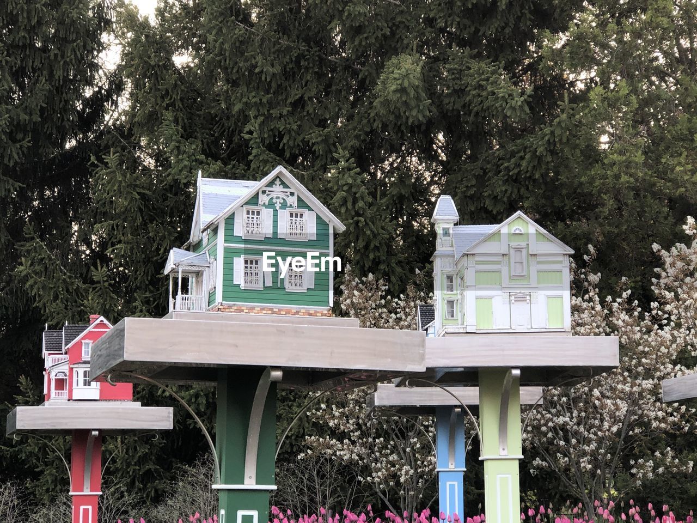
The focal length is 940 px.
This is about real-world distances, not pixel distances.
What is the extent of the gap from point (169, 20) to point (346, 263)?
20.7ft

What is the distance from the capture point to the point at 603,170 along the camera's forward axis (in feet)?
51.5

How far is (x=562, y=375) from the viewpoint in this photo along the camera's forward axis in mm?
9070

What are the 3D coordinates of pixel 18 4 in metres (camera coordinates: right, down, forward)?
(-6.42, -4.99, 18.36)

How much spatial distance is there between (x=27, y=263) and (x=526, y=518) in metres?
10.3

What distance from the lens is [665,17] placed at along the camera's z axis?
1586 centimetres

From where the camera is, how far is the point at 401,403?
1089cm

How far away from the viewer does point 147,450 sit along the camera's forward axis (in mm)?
16859

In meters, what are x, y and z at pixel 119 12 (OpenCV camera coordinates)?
(-4.66, -5.06, 19.20)

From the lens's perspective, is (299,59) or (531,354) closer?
(531,354)

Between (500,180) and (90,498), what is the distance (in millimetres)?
8849

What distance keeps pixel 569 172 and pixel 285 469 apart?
7.28 m

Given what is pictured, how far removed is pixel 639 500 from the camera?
16.2 metres

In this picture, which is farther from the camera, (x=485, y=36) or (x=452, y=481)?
(x=485, y=36)

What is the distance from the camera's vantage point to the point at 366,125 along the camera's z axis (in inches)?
683

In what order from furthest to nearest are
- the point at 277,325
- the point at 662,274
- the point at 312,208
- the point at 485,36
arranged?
the point at 485,36
the point at 662,274
the point at 312,208
the point at 277,325

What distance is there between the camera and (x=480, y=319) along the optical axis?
8.80 meters

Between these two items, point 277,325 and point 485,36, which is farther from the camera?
point 485,36

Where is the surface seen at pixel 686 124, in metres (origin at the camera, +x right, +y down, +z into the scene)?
(5.60, -2.26, 15.61)

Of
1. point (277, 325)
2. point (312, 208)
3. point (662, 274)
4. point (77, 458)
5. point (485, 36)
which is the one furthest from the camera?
point (485, 36)

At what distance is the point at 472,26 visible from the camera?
17703mm

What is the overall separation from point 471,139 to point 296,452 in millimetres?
6854

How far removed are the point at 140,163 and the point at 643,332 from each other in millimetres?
10517
